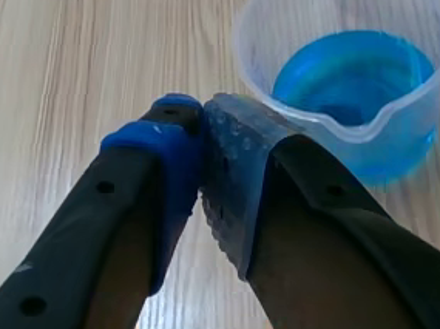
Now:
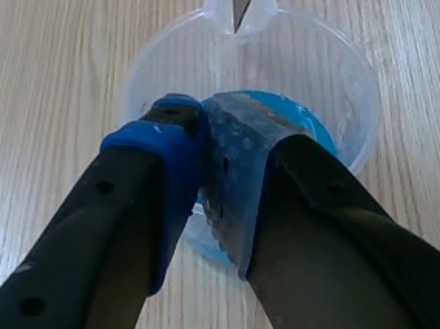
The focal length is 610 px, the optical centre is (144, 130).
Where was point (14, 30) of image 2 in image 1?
[132, 16]
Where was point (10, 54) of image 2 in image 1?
[131, 37]
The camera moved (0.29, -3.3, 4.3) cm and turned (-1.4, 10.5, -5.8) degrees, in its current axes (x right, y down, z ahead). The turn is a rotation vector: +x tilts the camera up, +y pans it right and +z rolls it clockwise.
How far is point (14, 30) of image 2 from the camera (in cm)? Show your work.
Match in image 1: (132, 16)
Lens distortion: small
Corrected for the turn = (132, 16) rotated by (1.4, -10.5, 5.8) degrees = (31, -8)
Parallax in y = -8 − 30 = -38 px
Pixels from centre = -8 − 130 = -138 px
Depth = (focal length × move down − pixels from centre × move ahead) / parallax = (610 × (-3.3) − (-138) × 4.3) / (-38) = (-2013 − (-593.4)) / (-38) = -1419.6 / (-38) = 37.4 cm
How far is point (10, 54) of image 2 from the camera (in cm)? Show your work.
Match in image 1: (131, 37)
Lens distortion: small
Corrected for the turn = (131, 37) rotated by (1.4, -10.5, 5.8) degrees = (28, 13)
Parallax in y = 13 − 54 = -41 px
Pixels from centre = 13 − 130 = -117 px
Depth = (focal length × move down − pixels from centre × move ahead) / parallax = (610 × (-3.3) − (-117) × 4.3) / (-41) = (-2013 − (-503.1)) / (-41) = -1509.9 / (-41) = 36.8 cm
